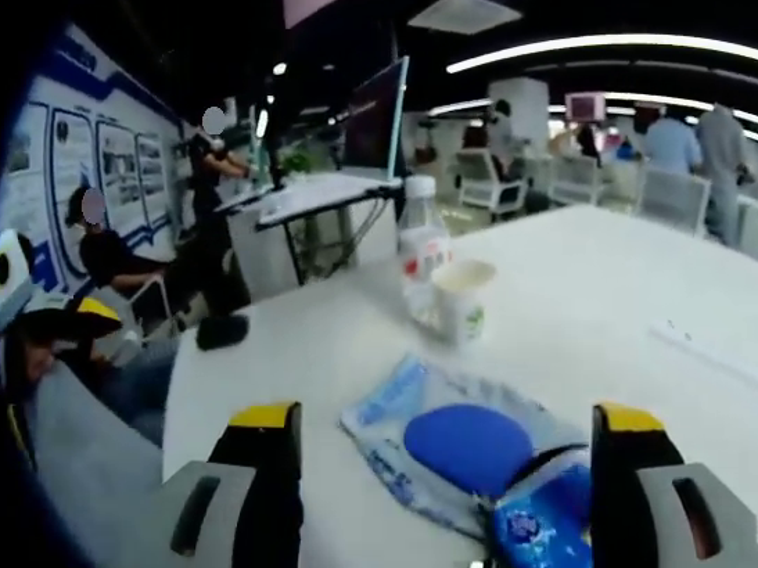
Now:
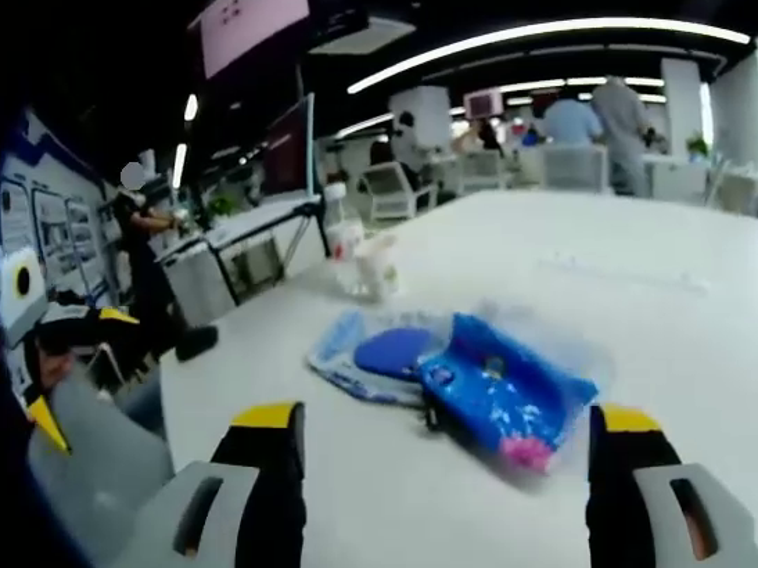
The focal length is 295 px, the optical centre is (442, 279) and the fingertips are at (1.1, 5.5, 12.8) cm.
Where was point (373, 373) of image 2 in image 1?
[428, 468]
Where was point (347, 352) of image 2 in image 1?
[396, 423]
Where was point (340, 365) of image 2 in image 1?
[383, 440]
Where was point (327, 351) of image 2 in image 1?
[371, 411]
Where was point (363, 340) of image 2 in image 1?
[422, 411]
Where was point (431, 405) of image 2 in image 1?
[496, 555]
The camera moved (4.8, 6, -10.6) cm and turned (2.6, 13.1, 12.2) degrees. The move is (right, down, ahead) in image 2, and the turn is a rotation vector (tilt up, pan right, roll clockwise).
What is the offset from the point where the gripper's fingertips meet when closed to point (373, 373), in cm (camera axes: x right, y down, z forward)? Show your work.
Same point in image 1: (428, 468)
Lens distortion: too large to triangulate
Depth ≈ 28.6 cm
Right of the camera ≈ -7.1 cm
Down from the camera ≈ 9.6 cm
Offset = (right, down, depth) − fingertips = (-7.1, 9.6, 28.6) − (1.1, 5.5, 12.8) = (-8.2, 4.1, 15.8) cm
Would closing now pinch that exact spot? no
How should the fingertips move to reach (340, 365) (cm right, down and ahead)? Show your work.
Same point in image 1: (383, 440)
Lens distortion: too large to triangulate
Depth ≈ 30.1 cm
Right of the camera ≈ -11.3 cm
Down from the camera ≈ 9.4 cm
Offset = (right, down, depth) − fingertips = (-11.3, 9.4, 30.1) − (1.1, 5.5, 12.8) = (-12.4, 3.9, 17.3) cm
Would closing now pinch that exact spot? no
